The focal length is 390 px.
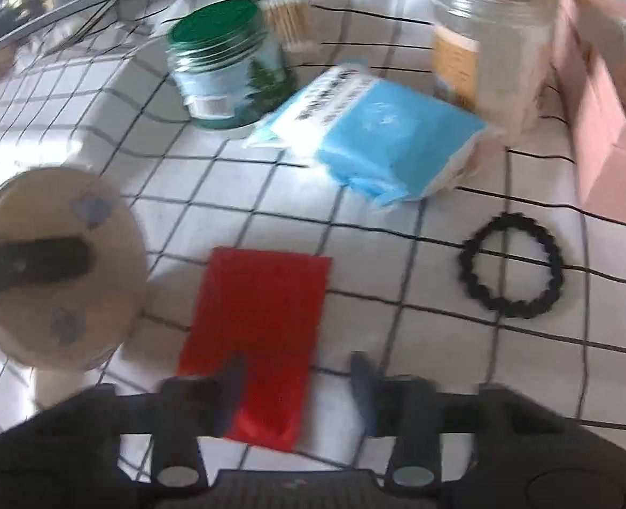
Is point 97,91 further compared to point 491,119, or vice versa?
point 97,91

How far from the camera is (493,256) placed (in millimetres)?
182

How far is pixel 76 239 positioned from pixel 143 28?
0.36m

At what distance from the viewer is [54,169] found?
15.6 centimetres

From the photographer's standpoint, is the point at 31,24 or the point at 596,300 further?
the point at 31,24

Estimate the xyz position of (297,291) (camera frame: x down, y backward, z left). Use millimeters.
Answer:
(18, -191, 8)

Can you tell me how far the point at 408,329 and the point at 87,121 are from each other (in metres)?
0.28

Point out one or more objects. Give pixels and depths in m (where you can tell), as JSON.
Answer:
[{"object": "tan label", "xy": [456, 63], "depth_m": 0.192}, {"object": "flat red pouch", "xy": [258, 311], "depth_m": 0.189}, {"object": "black bead bracelet", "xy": [513, 265]}, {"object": "green-lidded jar", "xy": [226, 66], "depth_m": 0.215}]

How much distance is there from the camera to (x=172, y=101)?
307mm

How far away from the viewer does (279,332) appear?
0.18 m

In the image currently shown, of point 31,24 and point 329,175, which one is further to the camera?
point 31,24

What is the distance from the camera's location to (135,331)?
19.9cm

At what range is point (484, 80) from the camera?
18.7cm

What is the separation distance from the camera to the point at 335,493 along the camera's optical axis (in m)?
0.05

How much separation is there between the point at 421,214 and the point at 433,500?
0.551 feet

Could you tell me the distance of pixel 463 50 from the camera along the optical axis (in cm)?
18.1

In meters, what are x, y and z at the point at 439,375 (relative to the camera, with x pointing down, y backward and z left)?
(0.051, -0.158, -0.054)

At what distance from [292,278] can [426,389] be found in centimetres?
11.6
